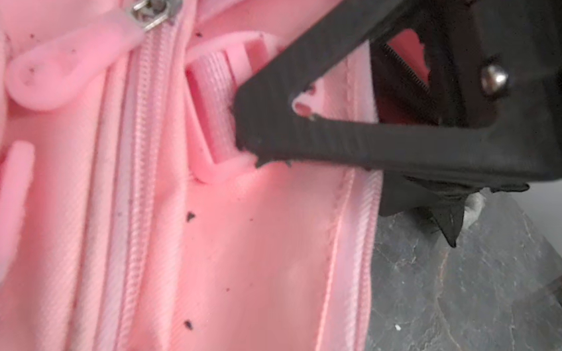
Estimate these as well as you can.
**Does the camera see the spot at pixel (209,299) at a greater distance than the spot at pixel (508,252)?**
No.

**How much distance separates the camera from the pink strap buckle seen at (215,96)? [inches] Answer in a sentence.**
I'd estimate 4.8 inches.

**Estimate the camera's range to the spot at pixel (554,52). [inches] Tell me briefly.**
Close to 3.8 inches.

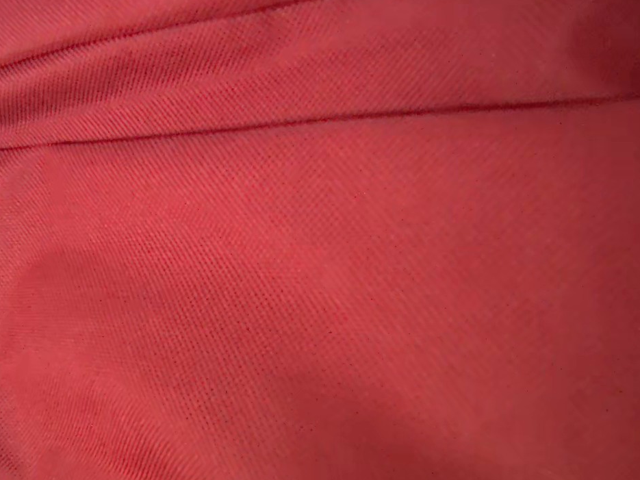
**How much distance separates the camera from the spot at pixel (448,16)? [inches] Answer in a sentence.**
I'd estimate 3.9 inches.

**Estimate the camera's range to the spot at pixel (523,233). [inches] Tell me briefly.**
Close to 3.6 inches.

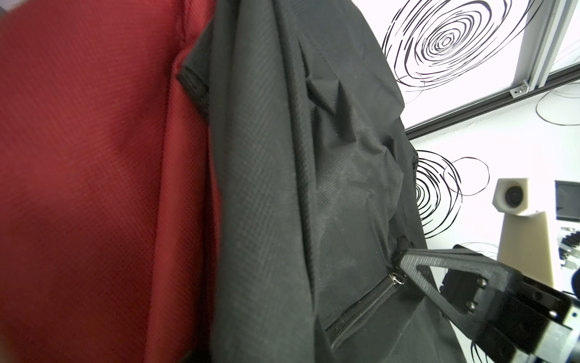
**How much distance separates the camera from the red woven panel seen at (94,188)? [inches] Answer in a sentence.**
I'd estimate 2.3 inches.

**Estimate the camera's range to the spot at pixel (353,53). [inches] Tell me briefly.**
Close to 5.7 inches.

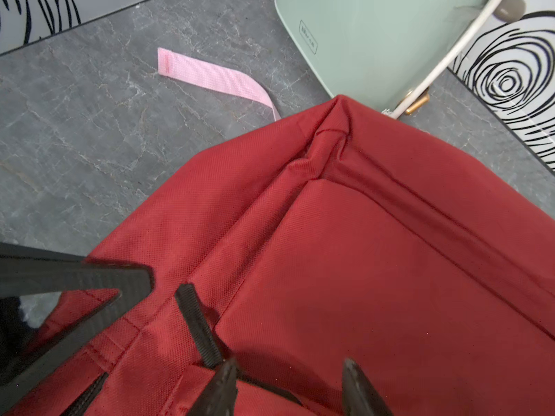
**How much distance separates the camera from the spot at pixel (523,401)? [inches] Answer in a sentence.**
I'd estimate 6.4 inches.

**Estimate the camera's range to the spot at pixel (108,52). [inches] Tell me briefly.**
Close to 11.2 inches.

